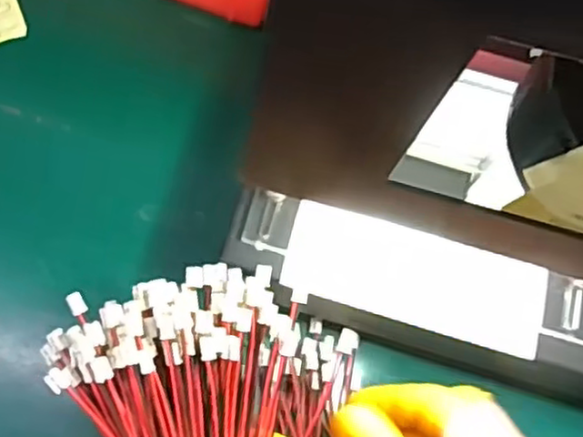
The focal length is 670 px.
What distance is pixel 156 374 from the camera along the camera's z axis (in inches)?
10.10

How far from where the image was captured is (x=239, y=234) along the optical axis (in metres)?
0.30

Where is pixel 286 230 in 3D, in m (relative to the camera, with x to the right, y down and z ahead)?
(-0.004, 0.006, 0.306)

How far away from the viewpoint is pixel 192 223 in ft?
1.18

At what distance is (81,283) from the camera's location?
34.6 centimetres

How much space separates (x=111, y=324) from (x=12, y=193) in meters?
0.14

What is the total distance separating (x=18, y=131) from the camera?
0.37 metres

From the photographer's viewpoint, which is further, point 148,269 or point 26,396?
point 148,269

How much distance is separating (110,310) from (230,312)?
0.05 m

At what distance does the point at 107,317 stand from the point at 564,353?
0.20m

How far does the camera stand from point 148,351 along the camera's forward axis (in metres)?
0.26

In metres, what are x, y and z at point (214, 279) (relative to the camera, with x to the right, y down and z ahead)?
(-0.034, 0.026, 0.280)

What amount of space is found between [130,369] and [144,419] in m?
0.02

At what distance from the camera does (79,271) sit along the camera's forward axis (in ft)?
1.14

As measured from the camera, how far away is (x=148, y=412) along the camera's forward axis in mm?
257

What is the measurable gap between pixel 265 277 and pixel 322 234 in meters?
0.04

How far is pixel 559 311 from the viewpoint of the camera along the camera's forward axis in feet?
1.01

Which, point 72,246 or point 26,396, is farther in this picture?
point 72,246

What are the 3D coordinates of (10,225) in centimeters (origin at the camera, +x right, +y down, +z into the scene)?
(-15.7, 0.4, 35.3)

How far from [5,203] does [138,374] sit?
0.16 m
